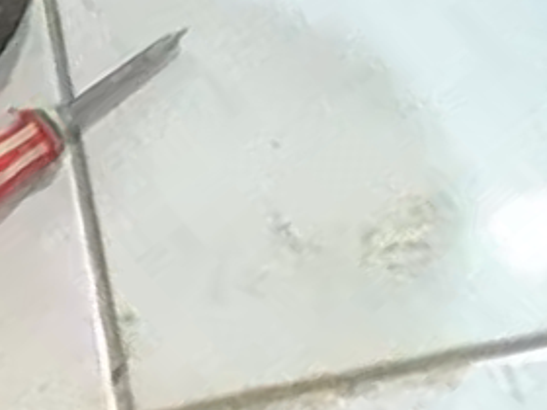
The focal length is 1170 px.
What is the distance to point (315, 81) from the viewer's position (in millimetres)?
476

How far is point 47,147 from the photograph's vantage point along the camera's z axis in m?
0.445

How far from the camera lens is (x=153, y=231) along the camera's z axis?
0.453m

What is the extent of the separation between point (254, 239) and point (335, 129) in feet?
0.178

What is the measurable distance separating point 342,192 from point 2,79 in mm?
154

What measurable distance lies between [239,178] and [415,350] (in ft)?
0.314

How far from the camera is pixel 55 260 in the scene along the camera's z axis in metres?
0.429

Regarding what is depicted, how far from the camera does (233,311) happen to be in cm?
43.6

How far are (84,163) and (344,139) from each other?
103mm

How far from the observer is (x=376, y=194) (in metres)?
0.440

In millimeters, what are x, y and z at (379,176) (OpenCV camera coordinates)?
(40, -11, 443)

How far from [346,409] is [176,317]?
0.080 m

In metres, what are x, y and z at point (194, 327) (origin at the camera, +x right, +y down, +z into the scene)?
(-0.031, 0.047, 0.449)

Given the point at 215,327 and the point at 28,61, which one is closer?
the point at 215,327

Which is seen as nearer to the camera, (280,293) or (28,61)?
(280,293)

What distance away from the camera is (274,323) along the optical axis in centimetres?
43.6

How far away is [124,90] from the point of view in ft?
1.606

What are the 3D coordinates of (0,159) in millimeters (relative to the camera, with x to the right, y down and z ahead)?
(-102, -17, 431)

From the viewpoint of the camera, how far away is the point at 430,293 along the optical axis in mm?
431
